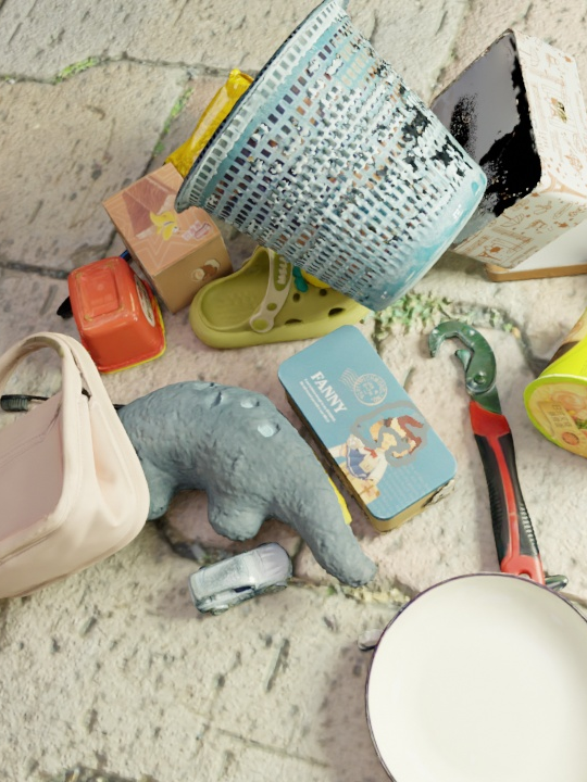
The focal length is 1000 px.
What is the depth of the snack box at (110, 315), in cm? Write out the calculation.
Opposite edges: (97, 260), (134, 366)
Physical size ≈ 10.7 cm
Apparent size = √((134 − 97)² + (366 − 260)²) = 112 px
Depth = focal length × physical size / apparent size = 1000 × 10.7 / 112 = 95.5 cm
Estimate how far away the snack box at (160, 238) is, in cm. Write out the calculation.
Opposite edges: (134, 182), (204, 286)
Physical size ≈ 12.1 cm
Apparent size = √((204 − 134)² + (286 − 182)²) = 125 px
Depth = focal length × physical size / apparent size = 1000 × 12.1 / 125 = 96.8 cm
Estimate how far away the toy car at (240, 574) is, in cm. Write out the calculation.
Opposite edges: (191, 597), (290, 559)
Physical size ≈ 9.0 cm
Apparent size = √((290 − 191)² + (597 − 559)²) = 106 px
Depth = focal length × physical size / apparent size = 1000 × 9.0 / 106 = 84.9 cm
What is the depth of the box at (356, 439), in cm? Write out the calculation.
Opposite edges: (302, 349), (421, 511)
Physical size ≈ 17.5 cm
Apparent size = √((421 − 302)² + (511 − 349)²) = 201 px
Depth = focal length × physical size / apparent size = 1000 × 17.5 / 201 = 87.1 cm
